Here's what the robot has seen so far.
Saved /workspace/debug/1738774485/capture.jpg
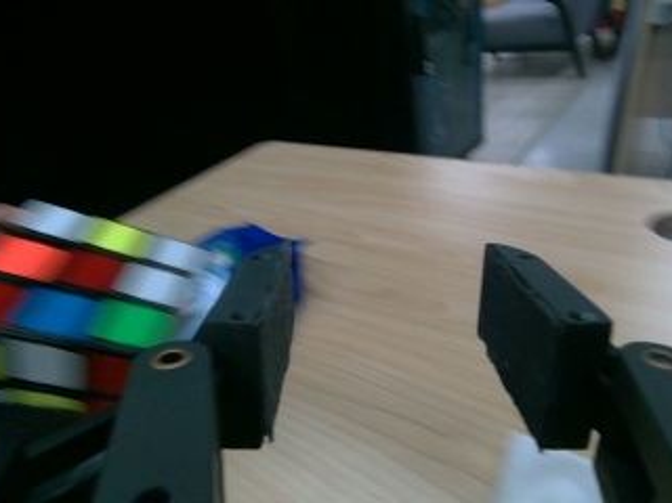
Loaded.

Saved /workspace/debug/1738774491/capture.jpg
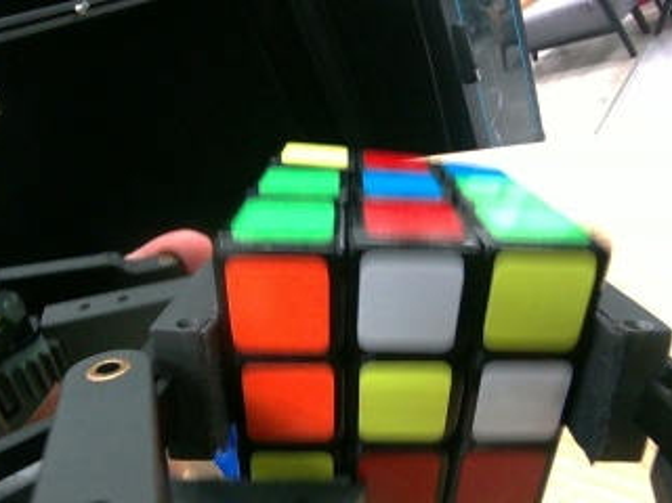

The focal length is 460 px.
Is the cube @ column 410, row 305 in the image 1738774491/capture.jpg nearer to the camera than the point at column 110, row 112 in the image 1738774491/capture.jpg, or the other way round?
The cube @ column 410, row 305 in the image 1738774491/capture.jpg.
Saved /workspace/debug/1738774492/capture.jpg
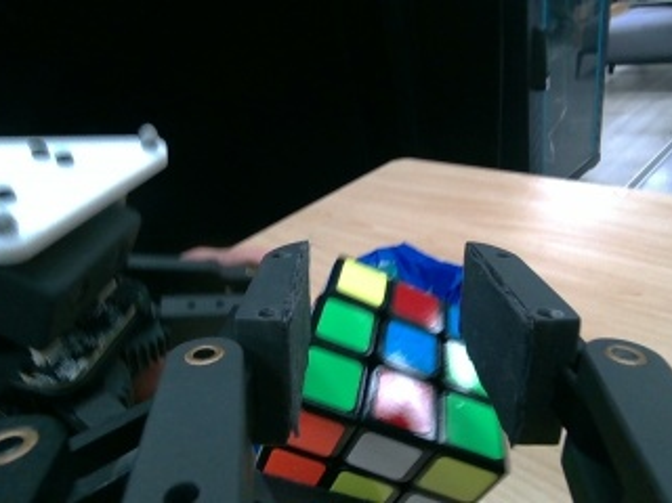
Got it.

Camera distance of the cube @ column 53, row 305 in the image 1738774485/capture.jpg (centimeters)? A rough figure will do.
13 centimeters.
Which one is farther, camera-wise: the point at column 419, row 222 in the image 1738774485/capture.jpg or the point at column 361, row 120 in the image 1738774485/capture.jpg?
The point at column 361, row 120 in the image 1738774485/capture.jpg.
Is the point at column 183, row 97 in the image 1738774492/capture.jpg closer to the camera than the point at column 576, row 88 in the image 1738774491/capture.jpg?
Yes.
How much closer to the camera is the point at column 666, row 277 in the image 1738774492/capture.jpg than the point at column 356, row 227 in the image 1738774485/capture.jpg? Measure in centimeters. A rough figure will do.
10 centimeters.
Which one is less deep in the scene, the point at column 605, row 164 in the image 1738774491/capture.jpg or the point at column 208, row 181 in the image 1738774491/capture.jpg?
The point at column 605, row 164 in the image 1738774491/capture.jpg.
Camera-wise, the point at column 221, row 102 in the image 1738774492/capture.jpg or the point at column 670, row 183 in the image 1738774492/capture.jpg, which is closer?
The point at column 221, row 102 in the image 1738774492/capture.jpg.
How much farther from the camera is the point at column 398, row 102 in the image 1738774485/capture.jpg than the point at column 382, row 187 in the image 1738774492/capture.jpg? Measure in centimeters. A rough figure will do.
84 centimeters.
